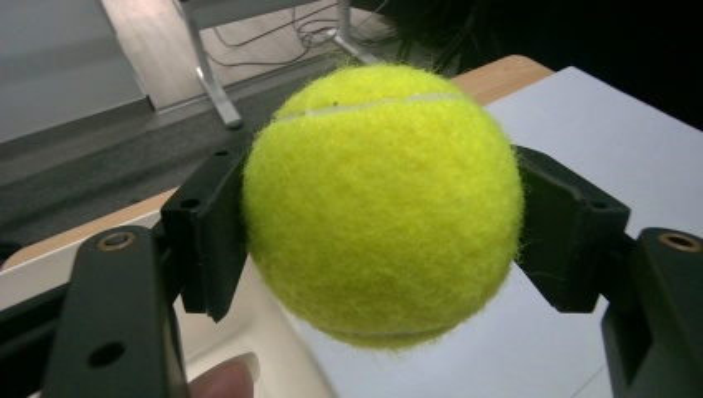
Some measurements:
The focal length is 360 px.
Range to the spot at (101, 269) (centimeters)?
6.3 centimeters
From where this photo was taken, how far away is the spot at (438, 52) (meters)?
1.971 meters
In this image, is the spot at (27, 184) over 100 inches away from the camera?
no
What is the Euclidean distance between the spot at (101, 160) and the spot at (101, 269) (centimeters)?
166.6 centimeters
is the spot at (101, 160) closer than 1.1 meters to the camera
no
